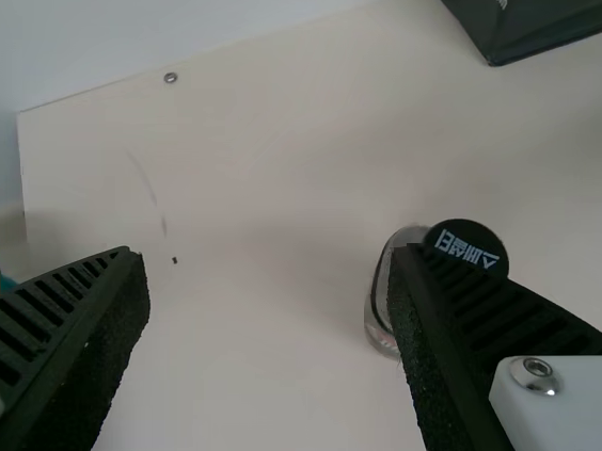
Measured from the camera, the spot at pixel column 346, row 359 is 0.328 m away.
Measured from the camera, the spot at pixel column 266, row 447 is 0.308 m away.
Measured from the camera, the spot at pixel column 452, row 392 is 0.072 m away.
